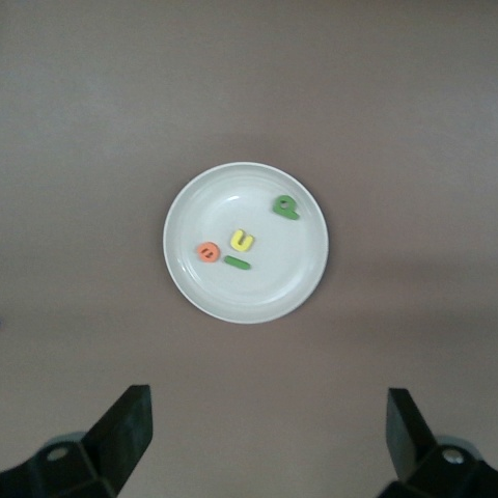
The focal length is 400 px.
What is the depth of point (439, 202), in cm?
51.4
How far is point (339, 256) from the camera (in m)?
0.52
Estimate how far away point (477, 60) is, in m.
0.48
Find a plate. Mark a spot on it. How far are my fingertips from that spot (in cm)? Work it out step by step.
Where the fingertips would meet: pixel (272, 396), depth: about 16.4 cm
Plate: pixel (247, 239), depth: about 50.0 cm
Ahead = object depth - fingertip depth = 50.0 - 16.4 = 33.6 cm
Right of the fingertips: about -5.4 cm
Down from the fingertips: about -7.4 cm
Straight-line distance = sqrt(ahead^2 + right^2 + down^2) = sqrt(33.6^2 + (-5.4)^2 + (-7.4)^2) = 34.8 cm
